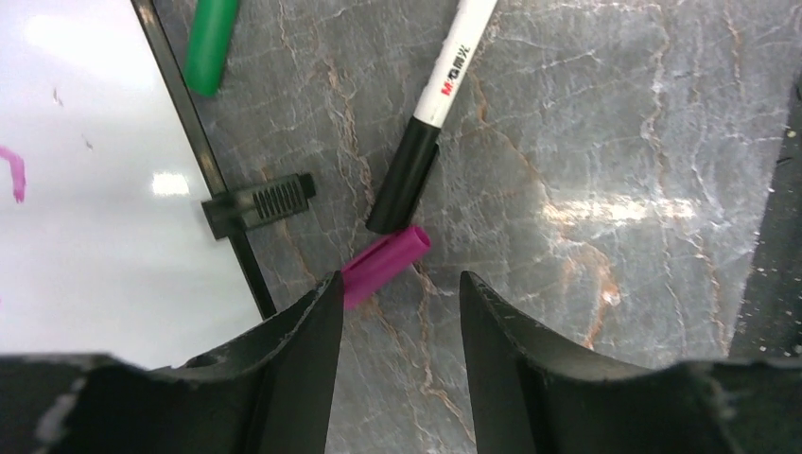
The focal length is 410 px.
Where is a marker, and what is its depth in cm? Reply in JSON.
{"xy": [413, 160], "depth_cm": 13.5}
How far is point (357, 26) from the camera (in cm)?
13.4
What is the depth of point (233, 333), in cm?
14.3
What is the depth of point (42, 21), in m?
0.108
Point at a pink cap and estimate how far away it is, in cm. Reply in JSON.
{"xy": [391, 254], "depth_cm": 14.8}
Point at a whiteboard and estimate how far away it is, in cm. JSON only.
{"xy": [124, 284], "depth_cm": 12.3}
